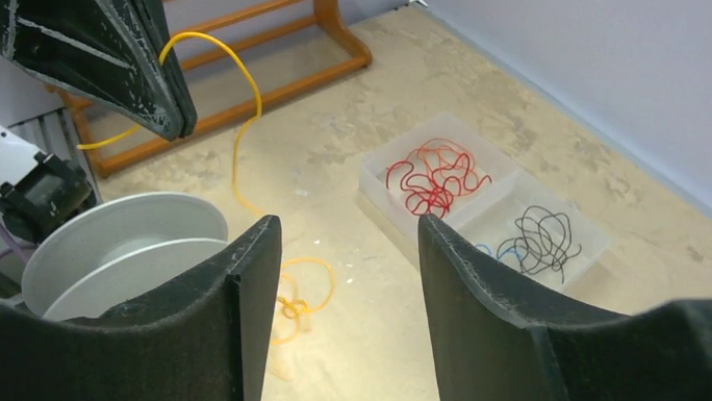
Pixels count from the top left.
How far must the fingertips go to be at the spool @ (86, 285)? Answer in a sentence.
The distance separating the spool from the fingertips is 30.6 centimeters.

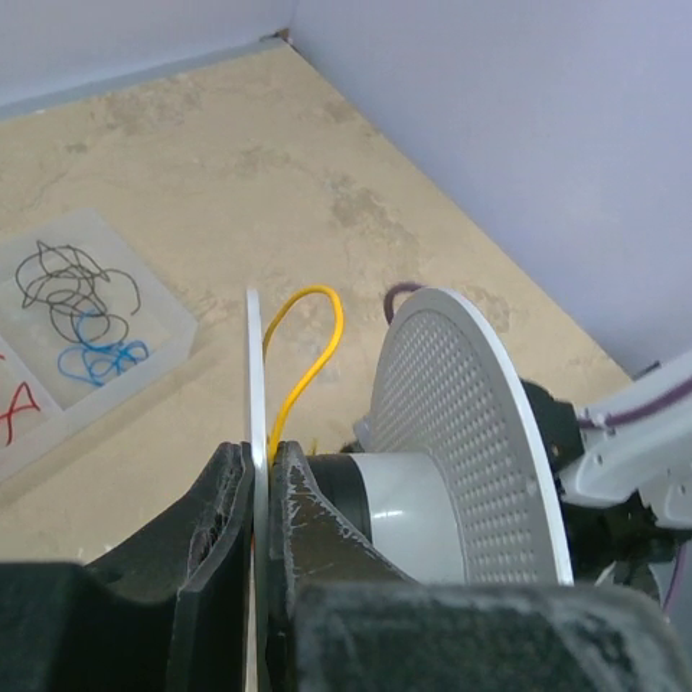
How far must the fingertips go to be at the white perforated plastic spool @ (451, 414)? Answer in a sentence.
The distance separating the white perforated plastic spool @ (451, 414) from the fingertips is 6.4 centimeters.

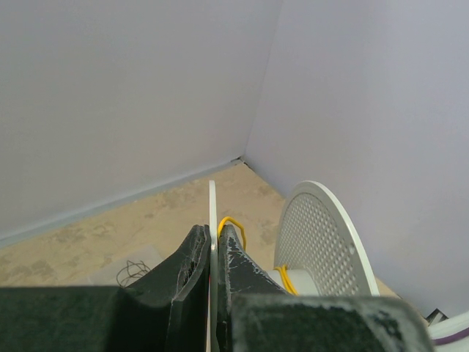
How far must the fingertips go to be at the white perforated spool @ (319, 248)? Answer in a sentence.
The distance separating the white perforated spool @ (319, 248) from the fingertips is 7.7 centimeters.

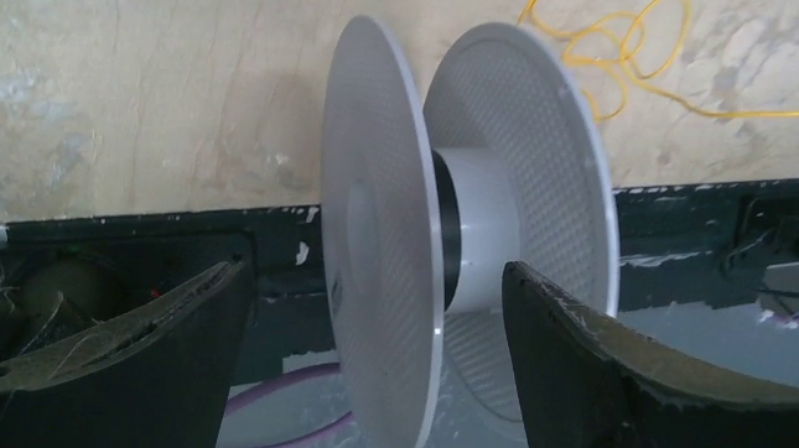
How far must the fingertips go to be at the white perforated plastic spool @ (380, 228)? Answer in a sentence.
The distance separating the white perforated plastic spool @ (380, 228) from the fingertips is 5.5 centimeters.

